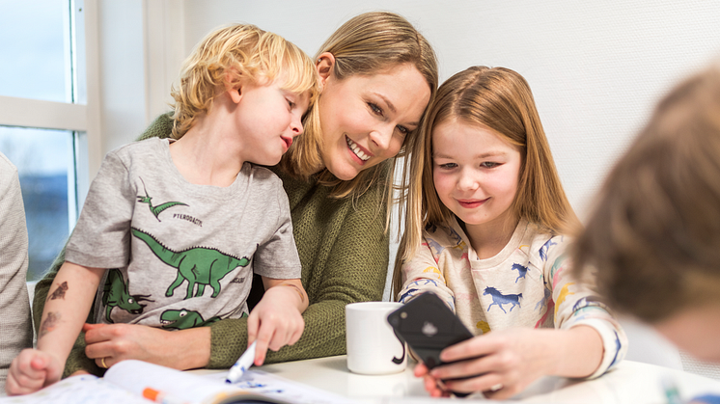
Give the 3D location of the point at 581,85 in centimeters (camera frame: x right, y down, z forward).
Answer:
(51, -27, 121)

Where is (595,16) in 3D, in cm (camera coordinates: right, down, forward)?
(53, -42, 118)

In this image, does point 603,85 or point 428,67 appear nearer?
point 428,67

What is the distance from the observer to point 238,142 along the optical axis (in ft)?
2.62

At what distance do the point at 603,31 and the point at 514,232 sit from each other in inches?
22.2

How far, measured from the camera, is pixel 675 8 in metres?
1.10

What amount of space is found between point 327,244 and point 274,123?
0.26 m

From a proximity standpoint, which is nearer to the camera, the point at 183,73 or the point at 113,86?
the point at 183,73

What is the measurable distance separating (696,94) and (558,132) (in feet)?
3.10

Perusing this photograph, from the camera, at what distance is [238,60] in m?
0.80

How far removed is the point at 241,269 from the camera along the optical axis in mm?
775

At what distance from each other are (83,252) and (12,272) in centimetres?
19

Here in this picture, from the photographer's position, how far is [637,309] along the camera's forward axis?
358 millimetres

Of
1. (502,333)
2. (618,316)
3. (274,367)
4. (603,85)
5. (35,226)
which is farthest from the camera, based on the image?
(35,226)

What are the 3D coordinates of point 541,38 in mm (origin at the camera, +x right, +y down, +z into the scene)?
(432, -390, 1233)

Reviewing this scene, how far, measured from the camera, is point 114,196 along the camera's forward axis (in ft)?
2.31

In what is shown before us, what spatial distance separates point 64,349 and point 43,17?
119cm

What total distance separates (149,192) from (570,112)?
0.96 meters

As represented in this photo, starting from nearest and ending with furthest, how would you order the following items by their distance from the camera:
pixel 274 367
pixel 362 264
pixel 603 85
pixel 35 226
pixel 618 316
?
pixel 618 316
pixel 274 367
pixel 362 264
pixel 603 85
pixel 35 226

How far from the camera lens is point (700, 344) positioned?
1.14 ft

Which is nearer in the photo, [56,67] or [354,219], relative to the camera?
[354,219]

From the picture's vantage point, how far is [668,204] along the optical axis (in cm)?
32

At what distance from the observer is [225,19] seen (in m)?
1.61
